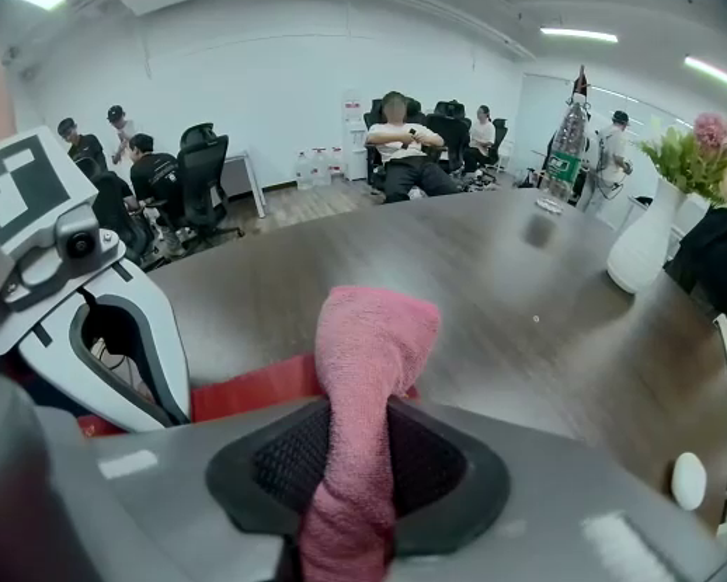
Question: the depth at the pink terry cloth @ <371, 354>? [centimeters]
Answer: 10.4 cm

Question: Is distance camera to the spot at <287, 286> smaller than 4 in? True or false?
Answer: false

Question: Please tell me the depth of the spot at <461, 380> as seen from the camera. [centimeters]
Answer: 16.4 cm

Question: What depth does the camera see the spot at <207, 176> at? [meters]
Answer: 1.220 m

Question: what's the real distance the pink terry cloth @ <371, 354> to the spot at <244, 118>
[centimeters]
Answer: 322.0 cm

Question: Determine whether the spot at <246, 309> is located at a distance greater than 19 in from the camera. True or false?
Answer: false

